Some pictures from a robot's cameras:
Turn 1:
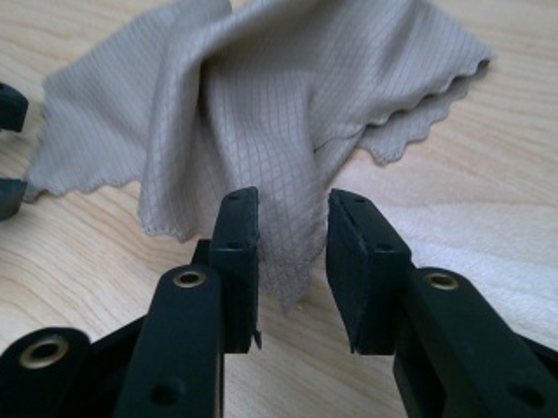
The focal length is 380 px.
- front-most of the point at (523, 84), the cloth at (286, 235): the cloth at (286, 235)
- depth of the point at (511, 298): 12.1 cm
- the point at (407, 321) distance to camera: 7.2 cm
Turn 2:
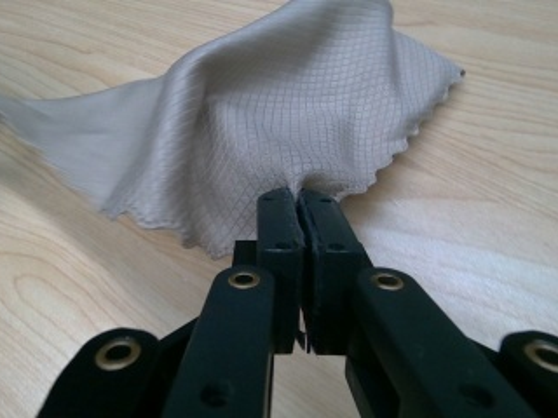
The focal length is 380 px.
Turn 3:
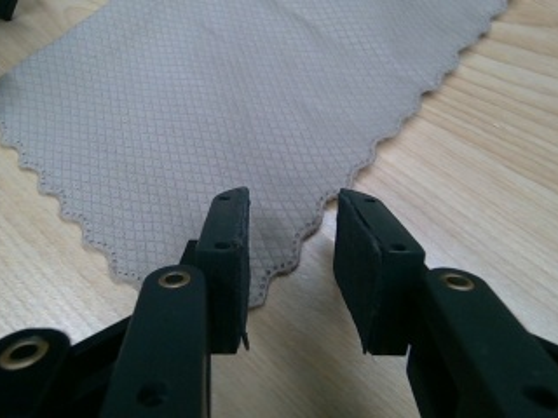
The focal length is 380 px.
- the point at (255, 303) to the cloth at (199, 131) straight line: 6.5 cm
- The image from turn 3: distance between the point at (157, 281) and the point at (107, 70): 11.6 cm
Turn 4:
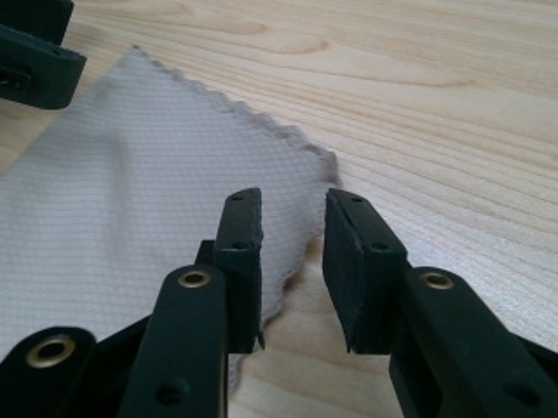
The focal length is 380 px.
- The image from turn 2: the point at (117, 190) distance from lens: 16.0 cm
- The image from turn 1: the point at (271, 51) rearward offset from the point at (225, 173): 2.1 cm
